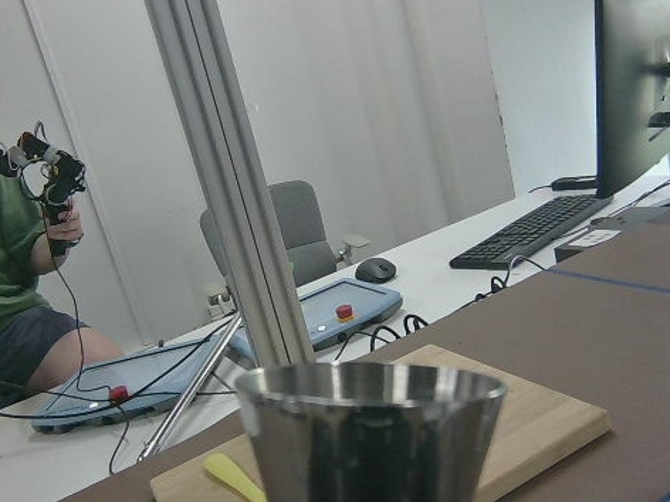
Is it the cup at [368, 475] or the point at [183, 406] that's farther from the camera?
point at [183, 406]

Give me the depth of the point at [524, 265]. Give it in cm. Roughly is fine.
126

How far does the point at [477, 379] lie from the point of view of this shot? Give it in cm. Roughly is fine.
20

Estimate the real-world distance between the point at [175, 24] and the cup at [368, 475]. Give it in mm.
565

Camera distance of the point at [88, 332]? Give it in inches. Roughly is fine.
56

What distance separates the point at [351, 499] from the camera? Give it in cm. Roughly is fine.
16

